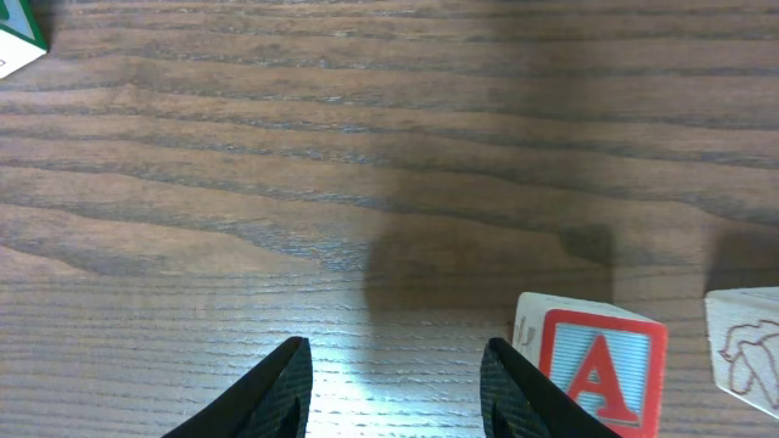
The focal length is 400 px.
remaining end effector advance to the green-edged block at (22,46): 8 centimeters
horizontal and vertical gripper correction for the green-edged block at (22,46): 13 centimeters left, 7 centimeters up
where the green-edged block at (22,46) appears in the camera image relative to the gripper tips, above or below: above
